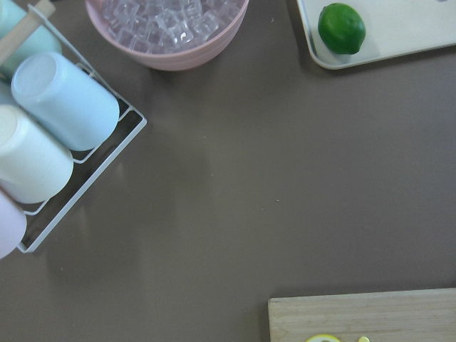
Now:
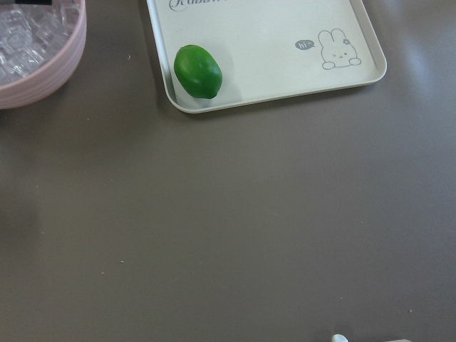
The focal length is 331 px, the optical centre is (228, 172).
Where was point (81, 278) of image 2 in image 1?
[245, 212]
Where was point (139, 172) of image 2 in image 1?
[287, 123]
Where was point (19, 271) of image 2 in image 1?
[196, 204]
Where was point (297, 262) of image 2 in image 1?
[438, 206]
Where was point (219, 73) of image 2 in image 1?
[363, 28]
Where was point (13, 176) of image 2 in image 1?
[184, 128]
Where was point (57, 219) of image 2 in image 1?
[222, 164]
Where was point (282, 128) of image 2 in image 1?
[421, 81]
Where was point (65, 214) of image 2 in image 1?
[228, 159]
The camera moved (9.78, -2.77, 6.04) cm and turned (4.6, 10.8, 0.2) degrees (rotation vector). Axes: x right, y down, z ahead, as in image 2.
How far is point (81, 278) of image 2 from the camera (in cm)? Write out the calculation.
Same point in image 1: (245, 212)
Lens distortion: small
Without the rotation = (245, 212) rotated by (-4.6, -10.8, -0.2) degrees = (182, 240)
Disparity in x = 182 - 81 = 101 px
Pixels from centre = 182 - 228 = -46 px
Depth = (focal length × move right - pixels from centre × move ahead) / disparity = (331 × 9.78 - (-46) × 6.04) / 101 = (3237.18 - (-277.84)) / 101 = 3515.02 / 101 = 34.8 cm
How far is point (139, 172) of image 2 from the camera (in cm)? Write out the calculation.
Same point in image 1: (287, 123)
Lens distortion: small
Without the rotation = (287, 123) rotated by (-4.6, -10.8, -0.2) degrees = (224, 150)
Disparity in x = 224 - 139 = 85 px
Pixels from centre = 224 - 228 = -4 px
Depth = (focal length × move right - pixels from centre × move ahead) / disparity = (331 × 9.78 - (-4) × 6.04) / 85 = (3237.18 - (-24.16)) / 85 = 3261.34 / 85 = 38.4 cm
